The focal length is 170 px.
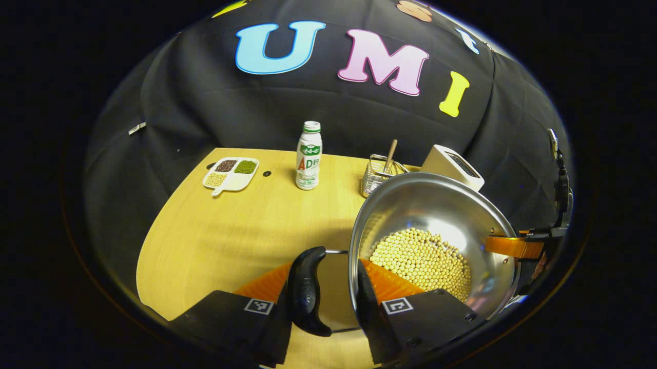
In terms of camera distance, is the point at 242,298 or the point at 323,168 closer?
the point at 242,298

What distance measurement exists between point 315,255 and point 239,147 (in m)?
0.654

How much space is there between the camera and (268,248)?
0.985 ft

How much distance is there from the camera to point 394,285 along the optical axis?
8.3 centimetres

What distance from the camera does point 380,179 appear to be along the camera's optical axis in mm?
431

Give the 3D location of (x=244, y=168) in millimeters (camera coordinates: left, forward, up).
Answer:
(262, 466, 67)

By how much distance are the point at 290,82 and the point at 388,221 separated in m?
0.604

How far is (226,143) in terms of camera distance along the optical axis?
0.574 meters

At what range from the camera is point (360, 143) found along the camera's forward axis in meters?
0.698

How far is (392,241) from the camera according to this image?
7.71 inches

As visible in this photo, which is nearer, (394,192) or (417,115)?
(394,192)

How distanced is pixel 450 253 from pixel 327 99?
0.651 meters

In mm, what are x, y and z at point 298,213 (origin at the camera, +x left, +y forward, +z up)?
(70, 389, -71)

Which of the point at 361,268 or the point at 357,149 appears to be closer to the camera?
the point at 361,268

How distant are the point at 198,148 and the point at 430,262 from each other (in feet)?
2.861

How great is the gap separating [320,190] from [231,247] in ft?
0.943

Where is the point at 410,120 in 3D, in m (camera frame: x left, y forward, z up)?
(-0.369, 0.607, 0.342)

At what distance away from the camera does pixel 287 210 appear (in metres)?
0.390

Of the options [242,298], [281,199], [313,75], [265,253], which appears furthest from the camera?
[313,75]

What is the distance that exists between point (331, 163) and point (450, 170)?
405mm

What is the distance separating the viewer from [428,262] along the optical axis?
0.169 metres

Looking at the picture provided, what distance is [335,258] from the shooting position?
0.304 metres

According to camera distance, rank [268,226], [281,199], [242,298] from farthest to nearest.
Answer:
[281,199] → [268,226] → [242,298]
